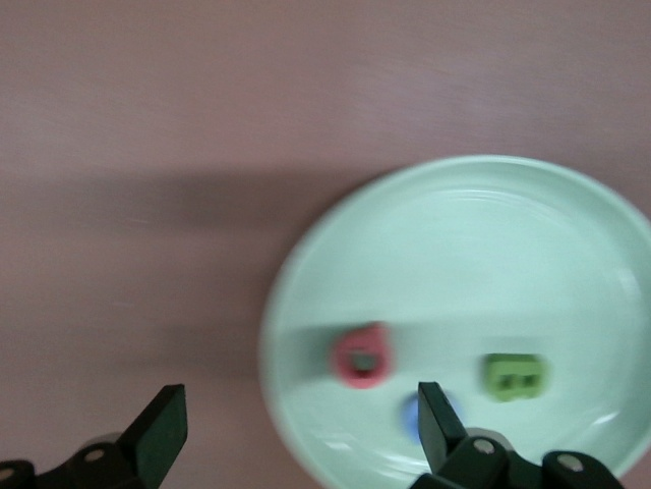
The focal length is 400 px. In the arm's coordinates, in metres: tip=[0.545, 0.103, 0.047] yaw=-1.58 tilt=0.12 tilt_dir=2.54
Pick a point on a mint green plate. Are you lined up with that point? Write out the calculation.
Mint green plate: pixel (571, 205)
Where the gripper would land: (311, 343)
Gap right in the picture ≈ 0.121 m
Gap up in the picture ≈ 0.072 m
Picture right, in the arm's axes = (cos(yaw), sin(yaw)) = (cos(-1.58), sin(-1.58)) = (-0.009, -1.000)
Picture up, in the arm's axes = (-sin(yaw), cos(yaw)) = (1.000, -0.009)
Move = gap right · picture right + gap up · picture up = 0.121 · (-0.009, -1.000) + 0.072 · (1.000, -0.009) = (0.071, -0.122) m
New position = tip + move = (0.545, 0.103) + (0.071, -0.122) = (0.616, -0.019) m
Distance to move = √(0.071² + (-0.122)²) = 0.141 m
Lined up (within 0.02 m)? 0.141 ≥ 0.02, so no
